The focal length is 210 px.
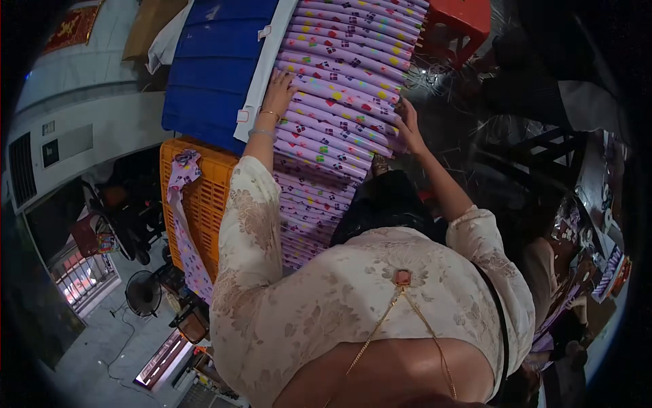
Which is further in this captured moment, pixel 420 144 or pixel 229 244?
pixel 420 144

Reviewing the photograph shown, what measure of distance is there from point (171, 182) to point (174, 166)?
0.213 ft

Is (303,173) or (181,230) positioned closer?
(181,230)

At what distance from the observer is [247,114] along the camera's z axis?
1.508 ft

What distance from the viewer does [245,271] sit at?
0.747ft

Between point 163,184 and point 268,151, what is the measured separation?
0.574 meters

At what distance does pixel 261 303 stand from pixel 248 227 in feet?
0.360

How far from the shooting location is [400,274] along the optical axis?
0.732 feet

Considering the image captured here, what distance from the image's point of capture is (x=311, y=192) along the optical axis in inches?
35.69

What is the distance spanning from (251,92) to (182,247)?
617 millimetres

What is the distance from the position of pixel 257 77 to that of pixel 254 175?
26.9cm

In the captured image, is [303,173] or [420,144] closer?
[420,144]

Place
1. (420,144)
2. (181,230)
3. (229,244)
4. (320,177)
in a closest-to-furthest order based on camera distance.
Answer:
(229,244) → (420,144) → (181,230) → (320,177)

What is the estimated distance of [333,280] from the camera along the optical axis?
22.1 centimetres

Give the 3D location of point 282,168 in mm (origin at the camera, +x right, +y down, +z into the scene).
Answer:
(-165, -172, 905)

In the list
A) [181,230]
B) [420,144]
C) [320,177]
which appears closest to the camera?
[420,144]

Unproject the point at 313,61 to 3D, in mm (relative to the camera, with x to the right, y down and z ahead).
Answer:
(-18, -400, 467)

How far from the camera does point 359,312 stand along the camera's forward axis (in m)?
0.183

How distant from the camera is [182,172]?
1.686 ft

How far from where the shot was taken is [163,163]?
2.063 ft

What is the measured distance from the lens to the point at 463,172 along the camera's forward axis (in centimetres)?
108.7

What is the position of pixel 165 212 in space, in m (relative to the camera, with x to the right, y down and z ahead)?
(-0.669, 0.022, 0.724)

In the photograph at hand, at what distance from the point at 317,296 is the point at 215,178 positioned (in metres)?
0.523
